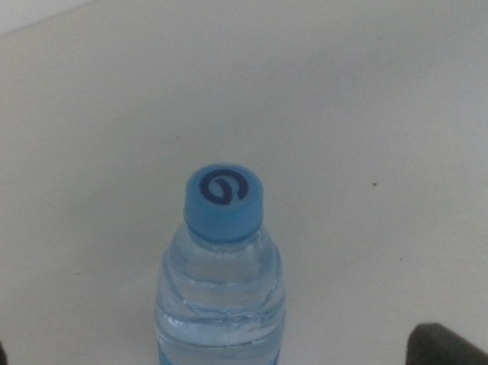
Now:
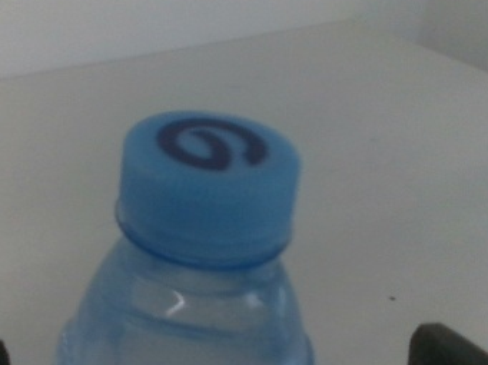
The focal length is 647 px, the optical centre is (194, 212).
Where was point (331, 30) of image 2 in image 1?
out of view
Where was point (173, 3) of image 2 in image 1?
out of view
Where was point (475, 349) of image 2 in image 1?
on the gripper
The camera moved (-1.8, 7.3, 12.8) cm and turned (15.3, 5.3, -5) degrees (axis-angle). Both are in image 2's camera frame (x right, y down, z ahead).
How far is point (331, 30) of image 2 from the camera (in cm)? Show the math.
Match in image 1: out of view, so can't triangulate
Depth ~ 74.8 cm
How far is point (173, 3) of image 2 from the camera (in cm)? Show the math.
Match in image 1: out of view, so can't triangulate
Depth ~ 61.2 cm
